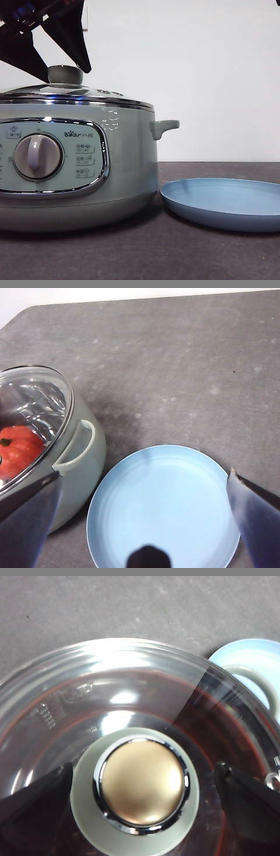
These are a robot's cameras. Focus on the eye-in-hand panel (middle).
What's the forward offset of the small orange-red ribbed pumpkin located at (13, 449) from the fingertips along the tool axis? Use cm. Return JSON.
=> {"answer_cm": 20.8}
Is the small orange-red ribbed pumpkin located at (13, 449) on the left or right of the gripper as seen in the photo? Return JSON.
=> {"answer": "left"}
